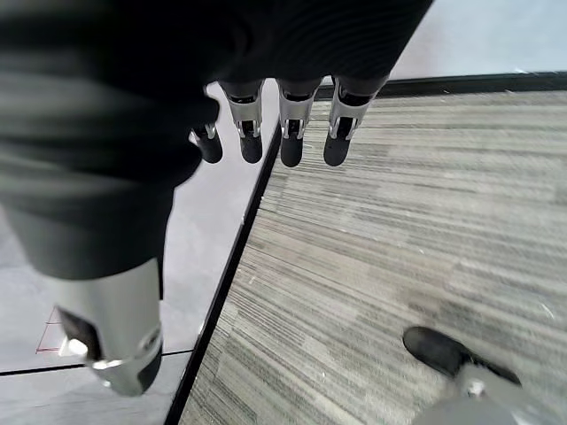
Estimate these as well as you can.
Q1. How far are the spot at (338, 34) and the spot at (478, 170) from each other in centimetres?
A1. 68.1 cm.

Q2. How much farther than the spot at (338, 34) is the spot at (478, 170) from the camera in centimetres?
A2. 52.6 cm.

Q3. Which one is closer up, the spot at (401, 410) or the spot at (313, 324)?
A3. The spot at (401, 410).

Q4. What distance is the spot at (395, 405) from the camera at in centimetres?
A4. 56.1 cm.

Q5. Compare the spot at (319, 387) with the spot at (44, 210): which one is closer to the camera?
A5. The spot at (44, 210).

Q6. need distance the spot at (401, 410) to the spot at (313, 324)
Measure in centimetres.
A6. 23.9 cm.

